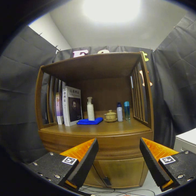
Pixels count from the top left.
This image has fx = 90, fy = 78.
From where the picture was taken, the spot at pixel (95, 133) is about 34.1 cm away.
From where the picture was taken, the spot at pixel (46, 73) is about 50.0 cm away.
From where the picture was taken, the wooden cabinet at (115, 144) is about 29.1 cm away.
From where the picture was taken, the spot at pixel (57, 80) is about 62.1 cm away.
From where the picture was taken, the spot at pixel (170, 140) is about 78.0 cm away.
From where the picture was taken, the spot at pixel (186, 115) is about 59.4 cm away.
